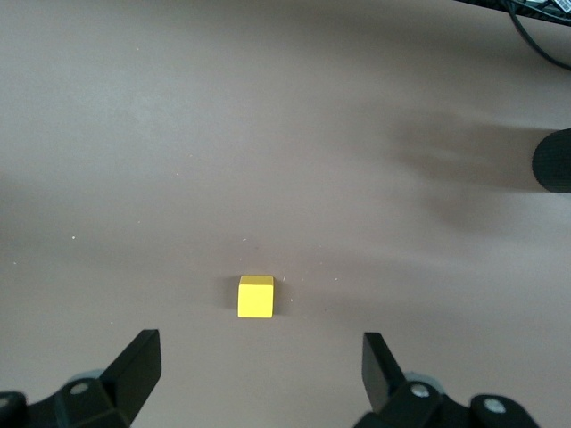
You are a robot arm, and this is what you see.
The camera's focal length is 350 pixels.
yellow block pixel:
(255, 297)
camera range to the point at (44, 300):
54.0 centimetres.
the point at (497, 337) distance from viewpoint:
55.2 centimetres.
